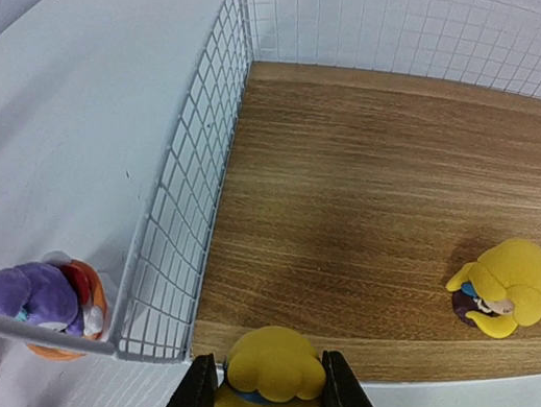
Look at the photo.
Report the depth value at the spot at (416, 79). Reply in plain English. Answer: The distance from the camera to the spot at (416, 79) comes out to 22.1 centimetres.
Check if the spot at (387, 372) is closer to camera than the spot at (51, 196). Answer: Yes
Let me know the depth of the spot at (414, 349). Reply in plain English. Answer: The depth of the spot at (414, 349) is 15.0 centimetres.
